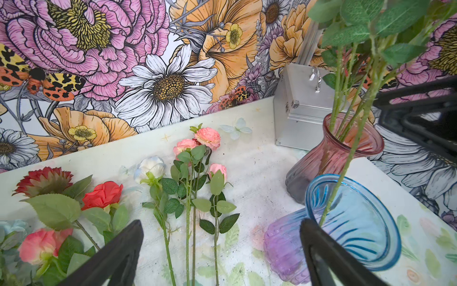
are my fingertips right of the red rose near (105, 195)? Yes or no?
yes
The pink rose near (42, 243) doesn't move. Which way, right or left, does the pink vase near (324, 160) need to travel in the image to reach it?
left
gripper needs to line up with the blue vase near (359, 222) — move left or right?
right
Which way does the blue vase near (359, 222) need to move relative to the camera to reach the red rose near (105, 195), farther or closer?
farther
